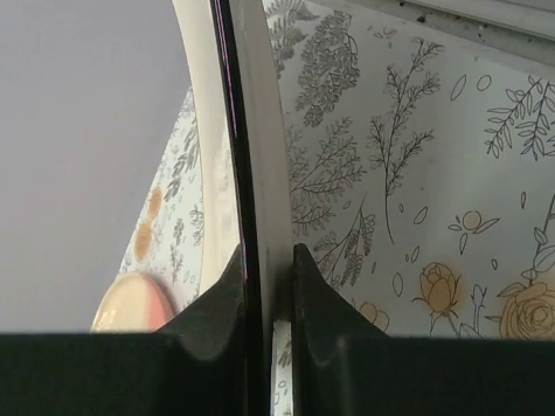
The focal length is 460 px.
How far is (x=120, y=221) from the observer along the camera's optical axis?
0.473 metres

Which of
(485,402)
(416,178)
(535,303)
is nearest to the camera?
(485,402)

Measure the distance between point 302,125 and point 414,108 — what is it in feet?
0.261

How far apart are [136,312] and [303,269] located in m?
0.317

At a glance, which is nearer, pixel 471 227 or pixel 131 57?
pixel 471 227

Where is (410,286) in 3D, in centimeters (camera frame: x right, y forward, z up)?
(5.6, 19.2, -3.3)

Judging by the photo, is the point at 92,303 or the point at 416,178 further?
the point at 92,303

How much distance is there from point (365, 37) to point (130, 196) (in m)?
0.307

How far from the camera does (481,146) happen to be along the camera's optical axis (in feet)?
0.582

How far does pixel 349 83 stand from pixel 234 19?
16.9 cm

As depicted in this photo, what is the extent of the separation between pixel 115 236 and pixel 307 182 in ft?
0.958

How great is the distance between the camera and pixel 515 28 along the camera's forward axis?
7.07 inches

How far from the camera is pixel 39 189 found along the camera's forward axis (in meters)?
0.423

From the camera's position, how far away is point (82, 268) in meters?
0.483

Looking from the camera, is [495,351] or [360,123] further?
[360,123]

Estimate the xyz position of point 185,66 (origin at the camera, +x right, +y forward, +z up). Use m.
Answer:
(-0.086, 0.423, 0.132)

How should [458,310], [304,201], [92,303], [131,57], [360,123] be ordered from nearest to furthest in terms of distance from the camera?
[458,310] → [360,123] → [304,201] → [131,57] → [92,303]

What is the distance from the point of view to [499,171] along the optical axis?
0.170 meters

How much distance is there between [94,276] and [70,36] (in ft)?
0.812

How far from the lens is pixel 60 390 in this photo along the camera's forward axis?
0.106ft

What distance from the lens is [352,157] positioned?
23.3 cm

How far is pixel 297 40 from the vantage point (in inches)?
11.46

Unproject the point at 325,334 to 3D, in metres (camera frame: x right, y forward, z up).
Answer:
(0.008, 0.078, -0.021)
